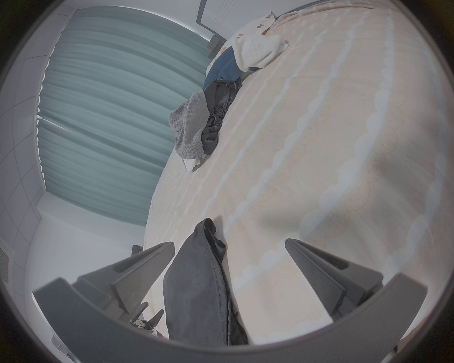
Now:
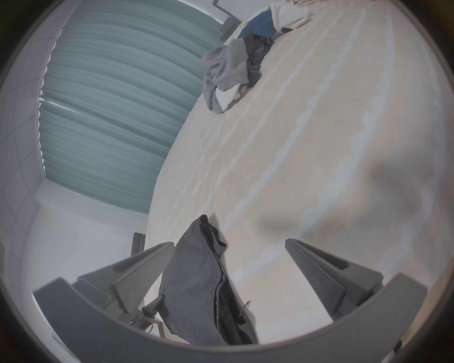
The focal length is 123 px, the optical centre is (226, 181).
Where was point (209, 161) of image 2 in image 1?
[178, 221]
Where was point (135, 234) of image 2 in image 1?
[134, 246]
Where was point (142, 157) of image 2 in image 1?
[137, 175]
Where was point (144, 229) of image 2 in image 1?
[142, 242]
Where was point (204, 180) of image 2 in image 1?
[175, 236]
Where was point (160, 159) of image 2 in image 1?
[155, 176]
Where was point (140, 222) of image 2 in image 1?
[137, 235]
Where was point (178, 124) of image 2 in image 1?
[170, 144]
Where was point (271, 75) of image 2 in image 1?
[222, 150]
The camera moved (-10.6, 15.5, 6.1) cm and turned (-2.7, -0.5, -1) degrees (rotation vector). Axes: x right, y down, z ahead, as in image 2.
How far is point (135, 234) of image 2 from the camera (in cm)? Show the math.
Match in image 1: (134, 246)
Lens distortion: too large to triangulate
Depth ≈ 190.6 cm
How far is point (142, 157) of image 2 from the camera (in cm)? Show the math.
Match in image 1: (137, 175)
Lens distortion: too large to triangulate
Depth ≈ 154.8 cm
